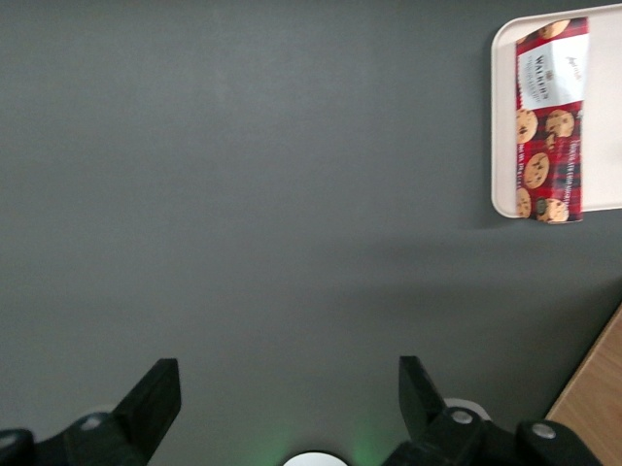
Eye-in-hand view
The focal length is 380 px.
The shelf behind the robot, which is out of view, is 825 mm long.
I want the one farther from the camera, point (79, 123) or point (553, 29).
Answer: Point (79, 123)
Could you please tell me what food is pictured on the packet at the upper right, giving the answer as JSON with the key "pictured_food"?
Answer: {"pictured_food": "cookies"}
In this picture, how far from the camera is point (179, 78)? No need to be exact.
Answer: 0.54 metres
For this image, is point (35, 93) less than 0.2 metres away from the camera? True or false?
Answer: False
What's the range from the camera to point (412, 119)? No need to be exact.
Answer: 0.53 metres
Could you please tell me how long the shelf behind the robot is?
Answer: The shelf behind the robot is 825 mm long.
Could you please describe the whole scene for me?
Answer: The view shows a mostly empty grey surface, with two black gripper fingers at the bottom edge and part of a white round object between them. At the upper right, a red packet with pictures of cookies lies on a pale tray that is partly out of view. A light brown, wood-like surface shows in the lower right corner.
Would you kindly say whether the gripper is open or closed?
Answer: The gripper is open, with a wide gap between its two black fingers.
